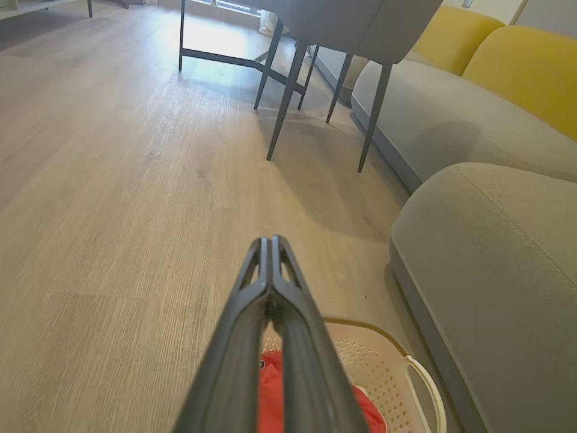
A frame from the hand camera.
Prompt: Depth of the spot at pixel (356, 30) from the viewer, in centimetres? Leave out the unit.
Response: 87.7

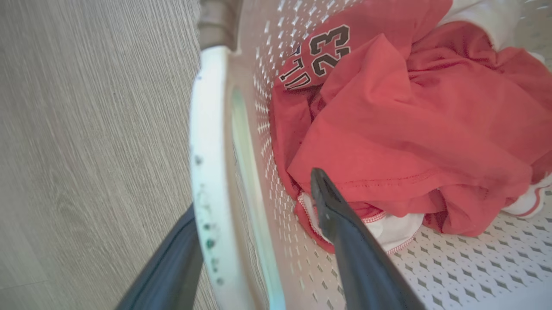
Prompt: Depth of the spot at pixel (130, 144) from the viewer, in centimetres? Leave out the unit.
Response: 21.7

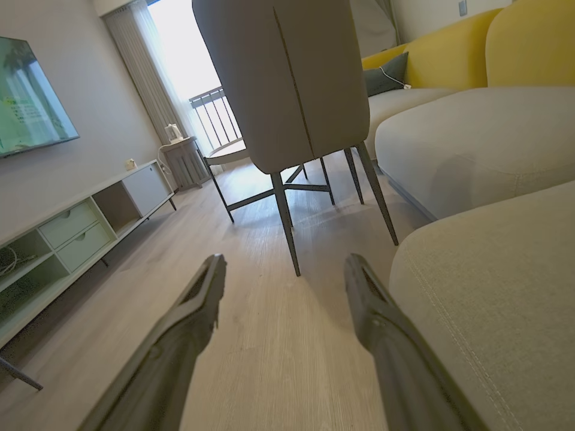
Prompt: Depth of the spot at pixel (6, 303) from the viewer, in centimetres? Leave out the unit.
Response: 148.4

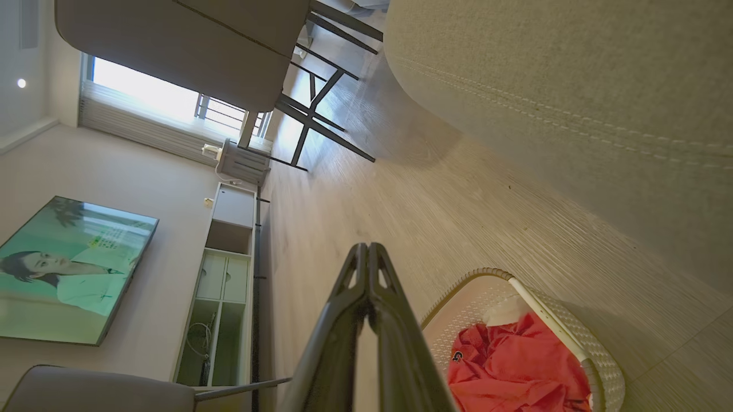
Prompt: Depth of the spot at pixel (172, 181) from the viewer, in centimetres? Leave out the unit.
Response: 311.4

